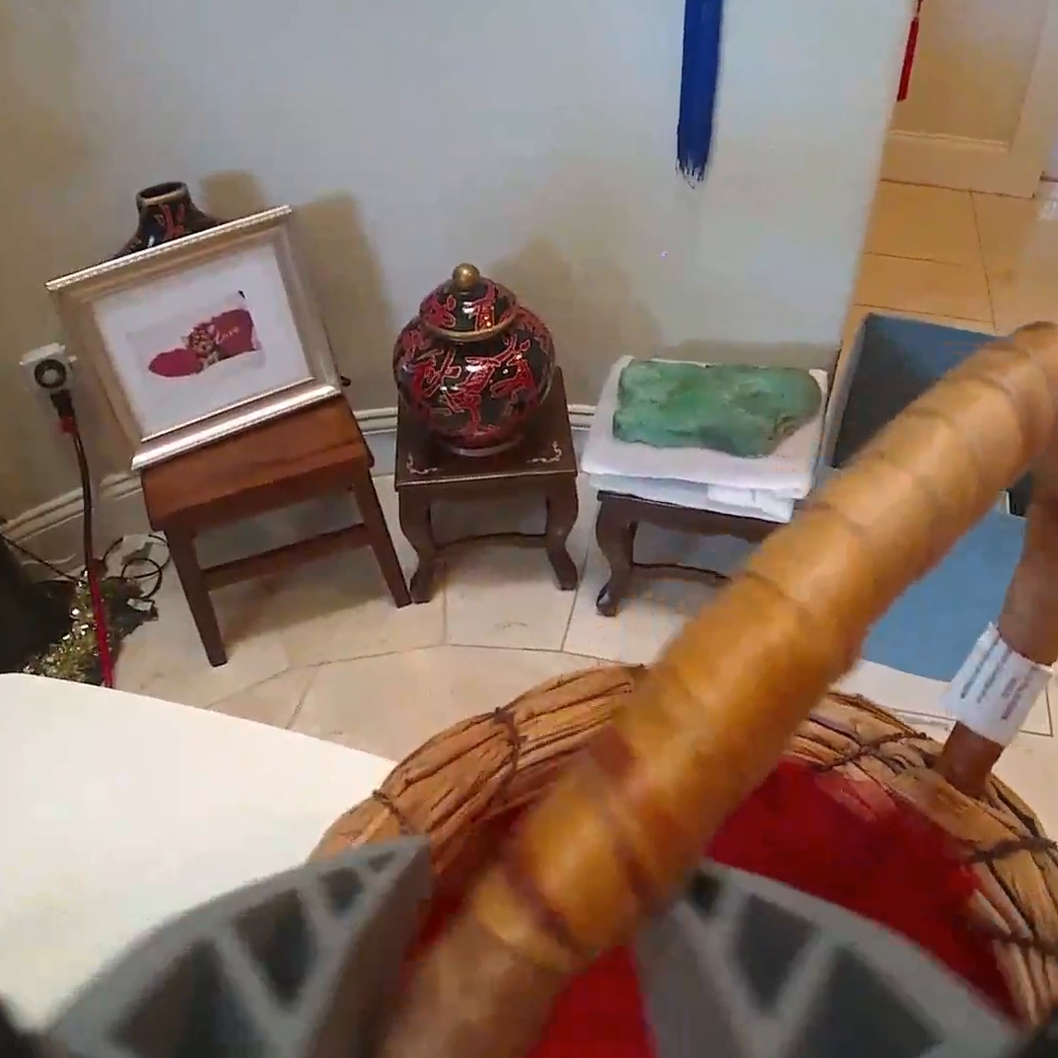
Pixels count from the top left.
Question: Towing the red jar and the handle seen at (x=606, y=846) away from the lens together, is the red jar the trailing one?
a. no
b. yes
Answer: a

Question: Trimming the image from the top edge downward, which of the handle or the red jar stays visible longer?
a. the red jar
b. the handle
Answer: b

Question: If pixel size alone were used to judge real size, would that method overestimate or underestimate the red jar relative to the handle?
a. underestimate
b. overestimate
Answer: a

